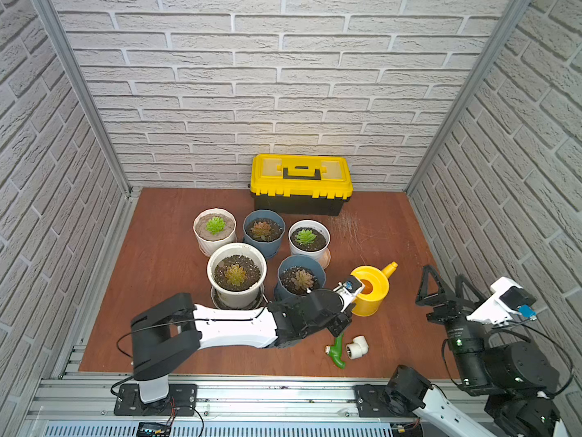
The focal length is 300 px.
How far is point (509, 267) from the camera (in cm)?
78.0
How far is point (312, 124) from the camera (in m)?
1.035
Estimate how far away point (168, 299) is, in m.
0.485
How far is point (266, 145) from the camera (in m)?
1.109
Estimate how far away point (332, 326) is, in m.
0.679
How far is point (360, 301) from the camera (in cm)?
73.3
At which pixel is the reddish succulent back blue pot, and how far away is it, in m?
(261, 229), 0.964 m
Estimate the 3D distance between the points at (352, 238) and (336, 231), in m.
0.062
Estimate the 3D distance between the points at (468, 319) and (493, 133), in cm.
61.5
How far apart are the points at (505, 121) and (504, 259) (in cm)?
37.0
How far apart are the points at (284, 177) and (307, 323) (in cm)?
56.6
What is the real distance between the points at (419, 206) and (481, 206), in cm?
33.3
